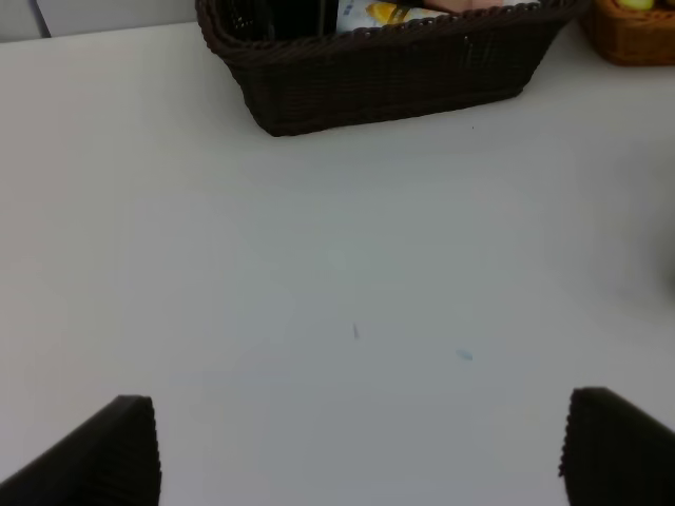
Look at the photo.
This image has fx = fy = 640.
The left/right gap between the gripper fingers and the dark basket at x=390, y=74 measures 4 centimeters right.
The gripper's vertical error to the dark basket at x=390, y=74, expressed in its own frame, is 1 centimeter up.
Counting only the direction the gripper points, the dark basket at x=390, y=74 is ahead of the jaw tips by 42 centimeters.
